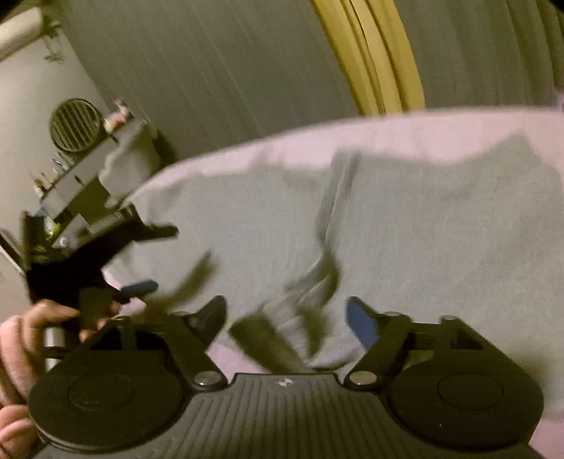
Q1. In this picture, how far from the camera is the spot at 247,91 (mm)? No need to be exact. Tell me briefly.
A1. The depth is 1123 millimeters.

Q2. So how far away from us is the yellow curtain strip in this picture (mm)? No need to be exact. Tell me briefly.
A2. 794 millimeters or so.

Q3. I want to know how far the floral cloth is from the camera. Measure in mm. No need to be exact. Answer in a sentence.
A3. I'd need a view that shows the floral cloth, and this one doesn't.

